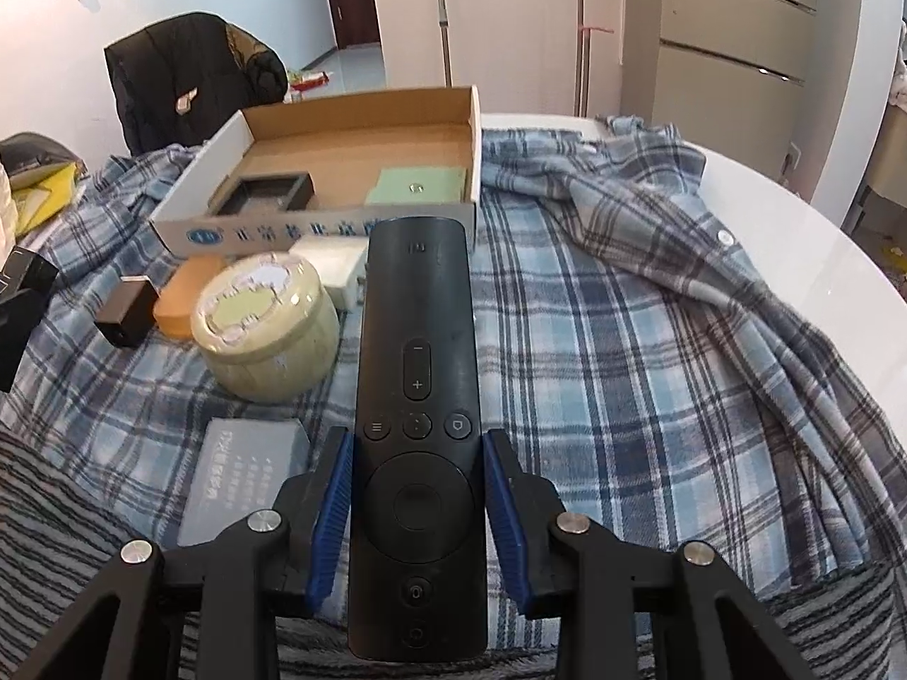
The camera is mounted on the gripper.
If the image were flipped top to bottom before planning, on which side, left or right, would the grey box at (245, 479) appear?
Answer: left
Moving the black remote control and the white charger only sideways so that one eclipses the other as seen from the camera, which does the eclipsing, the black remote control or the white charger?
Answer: the black remote control
